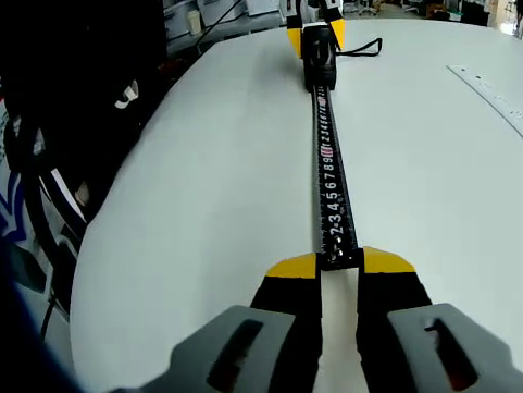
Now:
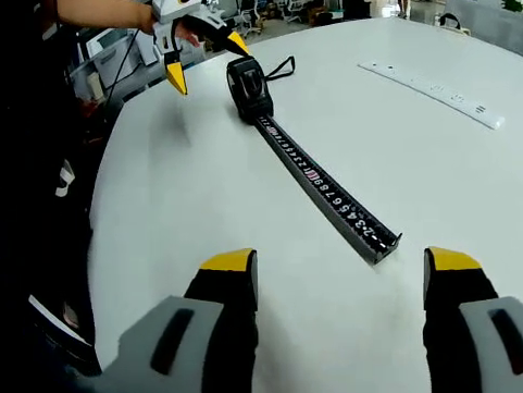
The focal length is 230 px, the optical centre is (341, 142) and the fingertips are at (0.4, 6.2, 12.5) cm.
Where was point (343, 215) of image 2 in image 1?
[324, 201]
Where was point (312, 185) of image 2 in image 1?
[318, 161]
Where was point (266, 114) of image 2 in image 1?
[326, 85]
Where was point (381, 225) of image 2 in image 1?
[352, 230]
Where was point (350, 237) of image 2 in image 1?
[315, 227]
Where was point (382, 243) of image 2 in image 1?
[340, 250]
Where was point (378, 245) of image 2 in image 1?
[334, 251]
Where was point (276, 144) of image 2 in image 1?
[317, 114]
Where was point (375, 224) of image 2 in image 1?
[348, 226]
